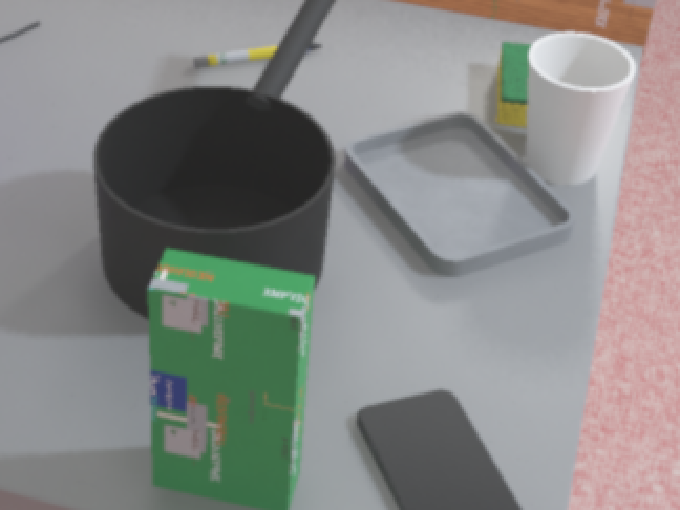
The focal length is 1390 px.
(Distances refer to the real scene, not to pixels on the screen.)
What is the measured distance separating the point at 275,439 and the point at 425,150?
1.297 ft

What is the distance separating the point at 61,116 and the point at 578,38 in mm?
428

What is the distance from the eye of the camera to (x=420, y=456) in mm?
895

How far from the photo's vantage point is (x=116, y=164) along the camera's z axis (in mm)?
1019

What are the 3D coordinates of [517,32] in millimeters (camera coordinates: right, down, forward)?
(165, -207, 1300)

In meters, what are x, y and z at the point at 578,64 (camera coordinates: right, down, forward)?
(0.191, -0.154, 1.127)

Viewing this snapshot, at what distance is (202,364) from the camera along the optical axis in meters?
0.791

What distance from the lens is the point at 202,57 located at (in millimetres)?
1216

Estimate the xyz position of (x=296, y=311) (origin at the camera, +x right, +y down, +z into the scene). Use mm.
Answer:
(-23, 30, 755)

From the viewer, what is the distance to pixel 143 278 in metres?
0.954

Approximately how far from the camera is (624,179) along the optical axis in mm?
2700

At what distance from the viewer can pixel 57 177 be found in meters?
1.092

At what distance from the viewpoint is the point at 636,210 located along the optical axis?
263.0 centimetres

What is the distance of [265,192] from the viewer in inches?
42.76
